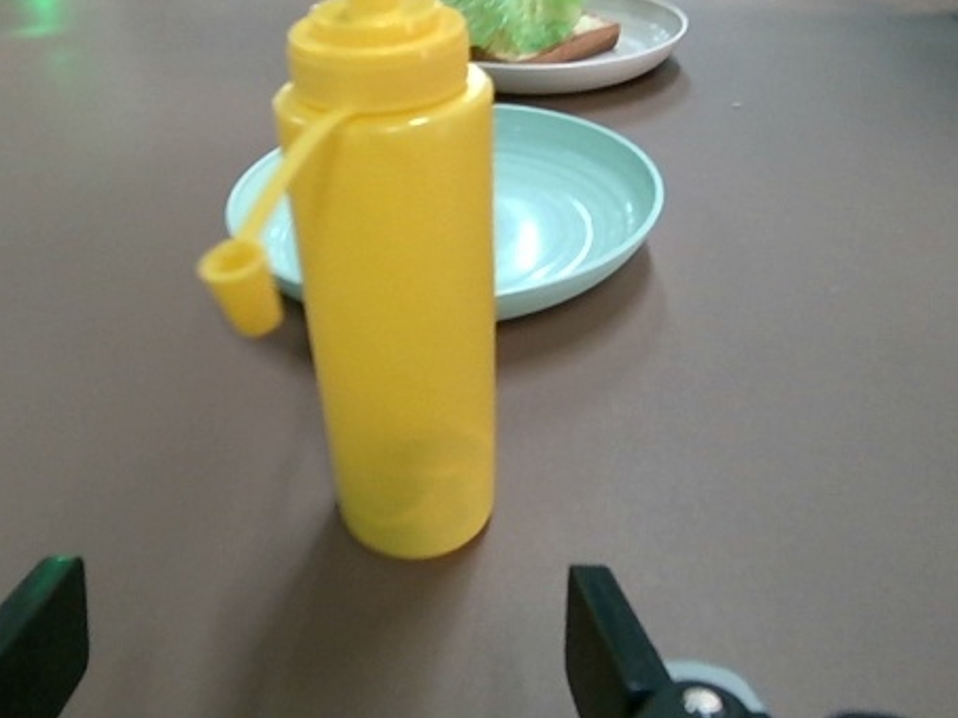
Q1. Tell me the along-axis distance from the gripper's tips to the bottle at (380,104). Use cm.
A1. I'd say 0.8 centimetres.

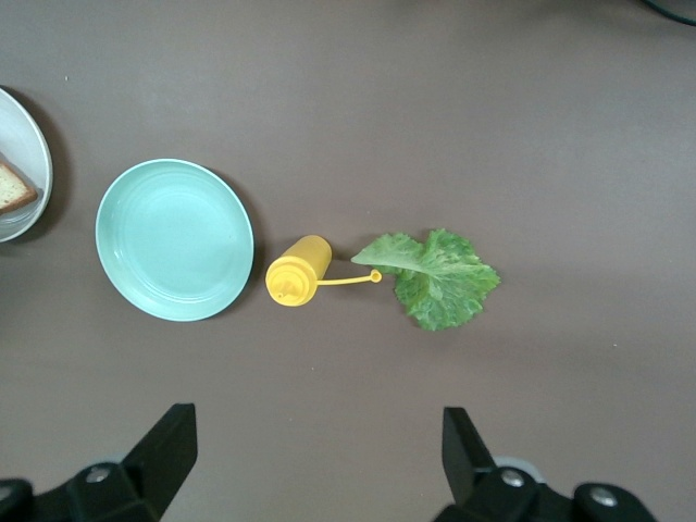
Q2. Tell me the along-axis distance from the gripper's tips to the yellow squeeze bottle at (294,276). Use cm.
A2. I'd say 21.3 centimetres.

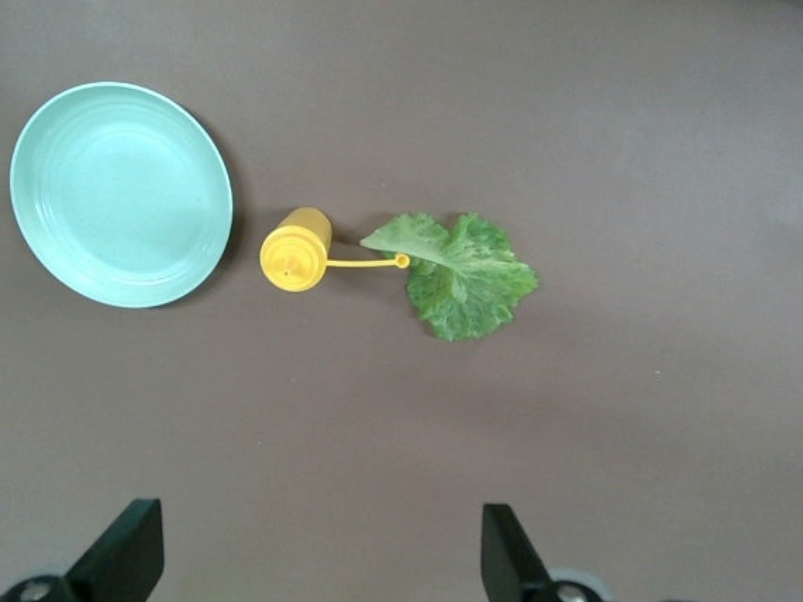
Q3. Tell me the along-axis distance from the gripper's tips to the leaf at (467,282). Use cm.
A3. I'd say 36.1 centimetres.

